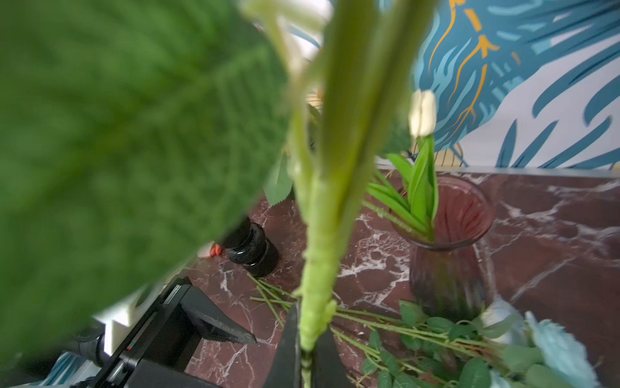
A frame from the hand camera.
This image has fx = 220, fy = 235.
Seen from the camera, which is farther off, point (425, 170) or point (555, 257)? point (555, 257)
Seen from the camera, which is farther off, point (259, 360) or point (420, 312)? point (259, 360)
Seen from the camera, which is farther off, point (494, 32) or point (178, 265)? point (494, 32)
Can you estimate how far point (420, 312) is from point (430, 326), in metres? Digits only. 0.032
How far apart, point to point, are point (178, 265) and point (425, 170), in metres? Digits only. 0.251
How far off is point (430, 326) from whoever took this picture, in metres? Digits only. 0.317
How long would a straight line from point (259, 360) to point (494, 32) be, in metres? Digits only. 0.698
